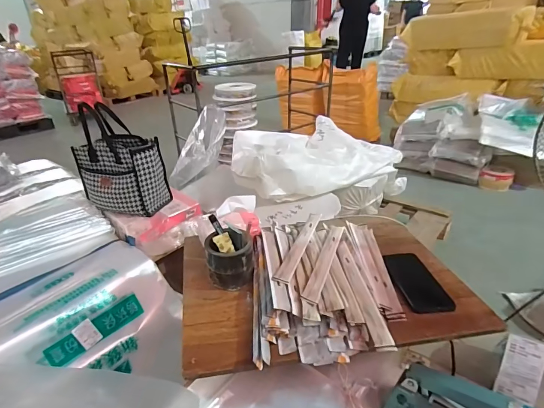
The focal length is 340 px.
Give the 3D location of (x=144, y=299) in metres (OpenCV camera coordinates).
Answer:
(-0.384, 0.288, 0.966)

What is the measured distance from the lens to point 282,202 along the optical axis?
159.0 centimetres

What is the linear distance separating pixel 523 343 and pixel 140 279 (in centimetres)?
90.2

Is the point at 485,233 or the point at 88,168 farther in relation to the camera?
the point at 485,233

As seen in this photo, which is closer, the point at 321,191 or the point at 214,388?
the point at 214,388

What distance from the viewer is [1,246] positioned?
968mm

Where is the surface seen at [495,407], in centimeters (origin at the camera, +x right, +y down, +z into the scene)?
(31.7, 29.2, 49.7)

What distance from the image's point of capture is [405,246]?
2.659 ft

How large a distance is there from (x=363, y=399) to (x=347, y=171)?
1.230 metres

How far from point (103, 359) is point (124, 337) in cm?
7.6

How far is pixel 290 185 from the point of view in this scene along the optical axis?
62.02 inches

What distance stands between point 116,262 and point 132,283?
0.331ft

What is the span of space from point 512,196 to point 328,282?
5.847ft

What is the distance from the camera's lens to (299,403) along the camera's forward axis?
1.946 ft

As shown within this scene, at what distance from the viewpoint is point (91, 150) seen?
1.103 metres

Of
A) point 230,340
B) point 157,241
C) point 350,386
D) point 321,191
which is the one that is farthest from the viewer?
point 321,191

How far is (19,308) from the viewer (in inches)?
31.97

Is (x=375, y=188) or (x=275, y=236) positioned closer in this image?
(x=275, y=236)

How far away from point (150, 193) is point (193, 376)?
756 mm

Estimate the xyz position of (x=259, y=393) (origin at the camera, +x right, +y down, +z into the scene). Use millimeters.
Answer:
(-24, 353, 606)

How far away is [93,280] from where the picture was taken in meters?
0.922

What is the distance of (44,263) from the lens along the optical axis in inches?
37.79

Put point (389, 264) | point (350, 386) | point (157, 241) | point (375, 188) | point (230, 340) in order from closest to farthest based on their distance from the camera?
point (230, 340), point (350, 386), point (389, 264), point (157, 241), point (375, 188)
